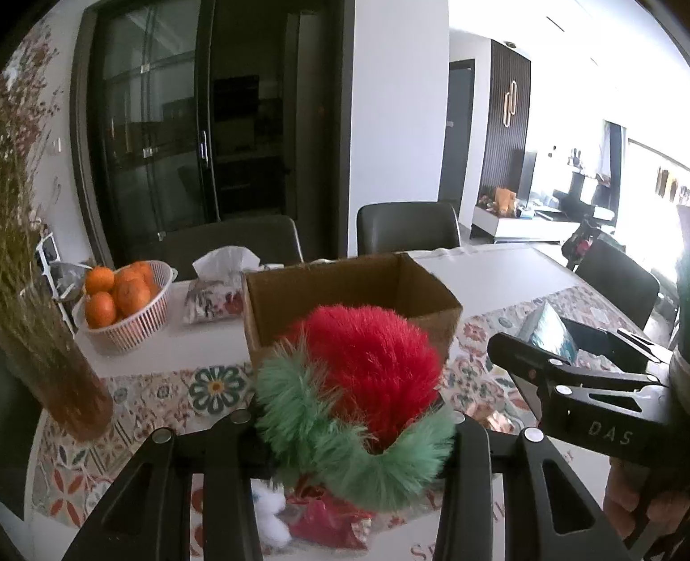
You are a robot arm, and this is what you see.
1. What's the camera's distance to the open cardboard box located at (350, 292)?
40.5 cm
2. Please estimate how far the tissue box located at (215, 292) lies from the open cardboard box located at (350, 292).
26.0 cm
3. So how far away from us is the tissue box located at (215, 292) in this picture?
47.6 cm
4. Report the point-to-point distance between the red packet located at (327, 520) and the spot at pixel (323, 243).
170.0 cm
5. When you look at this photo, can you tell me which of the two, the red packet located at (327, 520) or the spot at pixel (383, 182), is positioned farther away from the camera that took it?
the spot at pixel (383, 182)
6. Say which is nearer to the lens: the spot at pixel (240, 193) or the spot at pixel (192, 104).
the spot at pixel (192, 104)
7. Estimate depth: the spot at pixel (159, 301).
43.5 cm
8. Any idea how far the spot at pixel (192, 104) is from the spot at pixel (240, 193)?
63.8 cm
